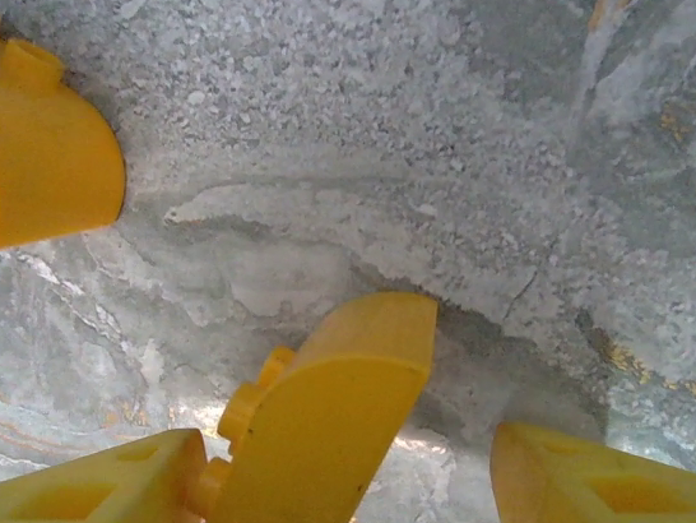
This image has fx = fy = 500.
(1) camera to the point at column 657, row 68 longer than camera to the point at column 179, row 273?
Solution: No
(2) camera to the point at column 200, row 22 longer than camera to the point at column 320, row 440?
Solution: Yes
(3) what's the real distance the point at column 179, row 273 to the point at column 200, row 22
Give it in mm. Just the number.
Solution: 49
